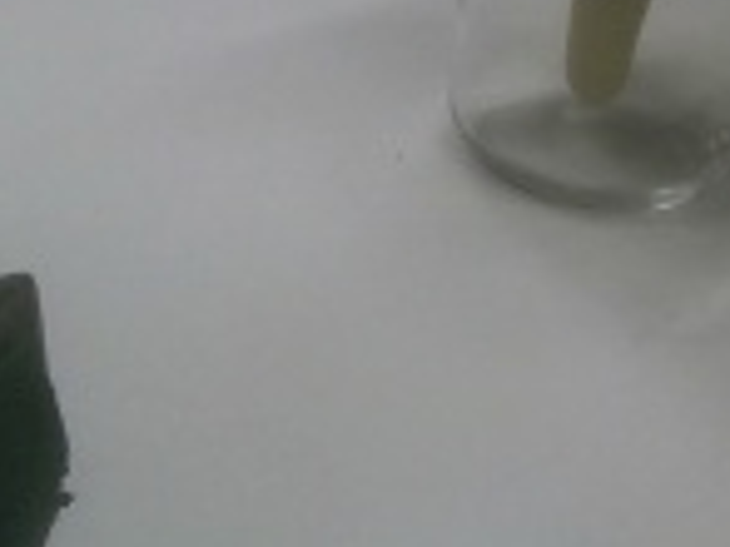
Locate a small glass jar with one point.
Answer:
[598, 101]

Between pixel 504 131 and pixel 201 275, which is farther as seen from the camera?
pixel 504 131

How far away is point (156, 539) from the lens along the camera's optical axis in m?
0.186

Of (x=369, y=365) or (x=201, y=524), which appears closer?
(x=201, y=524)

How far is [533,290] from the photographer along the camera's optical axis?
252 mm

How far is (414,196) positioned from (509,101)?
0.035 m

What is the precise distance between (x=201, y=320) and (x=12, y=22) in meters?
0.175

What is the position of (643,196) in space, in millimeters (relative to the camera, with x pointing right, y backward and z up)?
(73, -279, 20)

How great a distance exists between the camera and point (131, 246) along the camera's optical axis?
0.849 feet

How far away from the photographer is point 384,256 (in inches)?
10.25

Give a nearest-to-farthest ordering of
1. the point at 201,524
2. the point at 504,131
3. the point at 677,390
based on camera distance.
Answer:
1. the point at 201,524
2. the point at 677,390
3. the point at 504,131

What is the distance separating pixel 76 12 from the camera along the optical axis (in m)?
0.370

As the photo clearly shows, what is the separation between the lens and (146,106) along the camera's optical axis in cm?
31.6

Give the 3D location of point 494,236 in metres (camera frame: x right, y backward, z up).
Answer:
(0.033, -0.270, 0.009)

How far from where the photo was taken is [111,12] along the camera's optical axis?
0.371 meters

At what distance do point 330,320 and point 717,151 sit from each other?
114mm

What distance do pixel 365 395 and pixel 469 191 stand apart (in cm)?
8.8

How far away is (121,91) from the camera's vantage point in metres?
0.323
